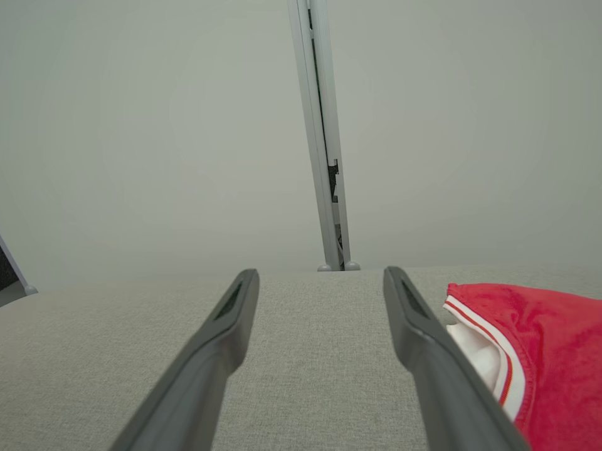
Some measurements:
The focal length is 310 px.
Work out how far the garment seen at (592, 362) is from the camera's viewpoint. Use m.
It's 0.195 metres away.

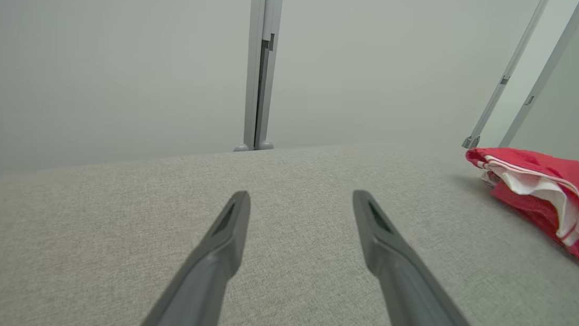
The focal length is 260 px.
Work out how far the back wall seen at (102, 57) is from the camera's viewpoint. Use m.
It's 0.464 metres away.

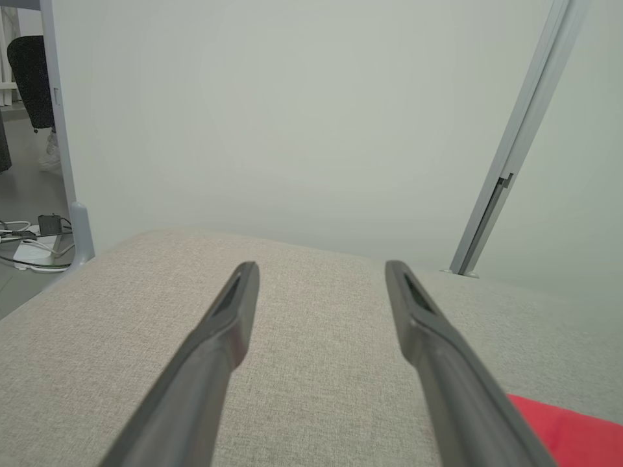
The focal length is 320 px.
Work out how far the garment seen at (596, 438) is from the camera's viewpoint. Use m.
It's 0.228 metres away.

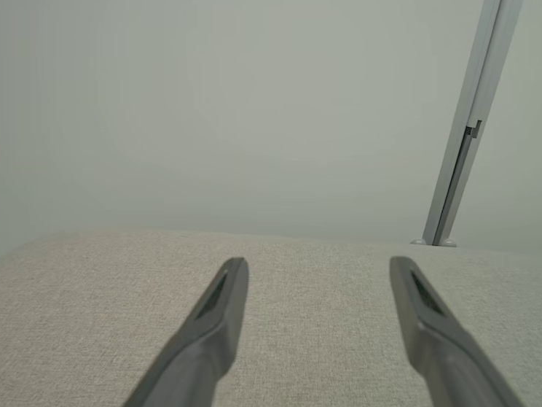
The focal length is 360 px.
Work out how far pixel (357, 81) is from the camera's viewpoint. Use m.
It's 0.630 metres away.

